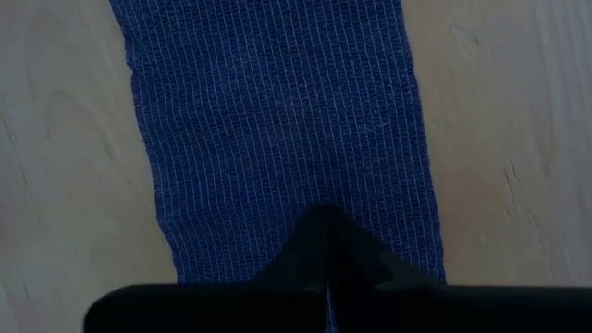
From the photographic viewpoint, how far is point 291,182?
10.6 cm

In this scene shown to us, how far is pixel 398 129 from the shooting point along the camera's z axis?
99mm

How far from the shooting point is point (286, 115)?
0.336 ft

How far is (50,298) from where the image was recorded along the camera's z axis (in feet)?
0.394

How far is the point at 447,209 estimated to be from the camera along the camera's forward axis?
0.102 meters

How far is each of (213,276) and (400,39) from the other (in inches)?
4.21

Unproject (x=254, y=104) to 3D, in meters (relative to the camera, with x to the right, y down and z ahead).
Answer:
(-0.015, -0.022, 0.102)

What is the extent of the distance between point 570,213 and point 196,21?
0.140m

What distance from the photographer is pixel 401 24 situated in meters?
0.094

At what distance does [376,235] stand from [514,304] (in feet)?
0.232

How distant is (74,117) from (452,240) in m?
0.142

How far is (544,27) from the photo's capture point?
0.091m

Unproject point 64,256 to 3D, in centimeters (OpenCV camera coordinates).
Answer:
(-9.2, 3.5, 11.7)

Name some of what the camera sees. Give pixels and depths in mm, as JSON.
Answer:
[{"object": "flat strip", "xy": [278, 121], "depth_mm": 103}]

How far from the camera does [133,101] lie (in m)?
0.105
